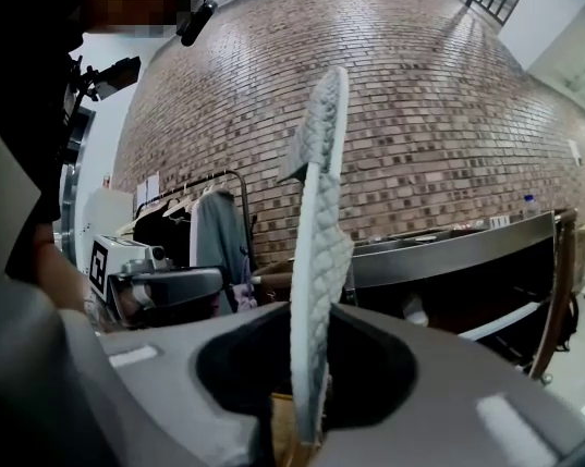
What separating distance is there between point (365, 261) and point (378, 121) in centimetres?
87.2

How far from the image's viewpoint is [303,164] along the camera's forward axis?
0.335 ft

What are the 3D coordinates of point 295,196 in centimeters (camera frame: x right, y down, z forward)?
(1.6, -20.4, 89.7)

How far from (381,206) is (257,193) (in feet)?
2.310

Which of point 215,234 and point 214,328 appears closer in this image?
point 214,328

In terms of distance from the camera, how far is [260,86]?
0.967 m

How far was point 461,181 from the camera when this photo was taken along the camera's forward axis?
0.622 m

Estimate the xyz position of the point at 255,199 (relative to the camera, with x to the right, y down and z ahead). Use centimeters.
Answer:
(-22.3, -19.9, 96.9)

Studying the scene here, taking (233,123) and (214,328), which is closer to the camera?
(214,328)

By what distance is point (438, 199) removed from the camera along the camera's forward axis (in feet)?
2.207

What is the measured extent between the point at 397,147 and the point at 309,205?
37.90 inches

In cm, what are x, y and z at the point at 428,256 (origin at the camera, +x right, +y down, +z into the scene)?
(31.2, 5.7, 30.7)

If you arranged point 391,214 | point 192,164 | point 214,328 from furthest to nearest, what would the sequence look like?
point 192,164 → point 391,214 → point 214,328

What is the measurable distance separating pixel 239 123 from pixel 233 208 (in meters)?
0.679

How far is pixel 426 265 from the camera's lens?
310 millimetres

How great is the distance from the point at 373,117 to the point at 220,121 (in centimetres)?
107.7

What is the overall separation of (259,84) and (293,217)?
1060 millimetres

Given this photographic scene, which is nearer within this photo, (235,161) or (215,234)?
(215,234)

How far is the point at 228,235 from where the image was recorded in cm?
69.6

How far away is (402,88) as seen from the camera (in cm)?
68.6

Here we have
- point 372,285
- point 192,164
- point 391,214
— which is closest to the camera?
point 372,285

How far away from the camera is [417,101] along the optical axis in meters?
0.665

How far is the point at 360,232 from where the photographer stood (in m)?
0.802
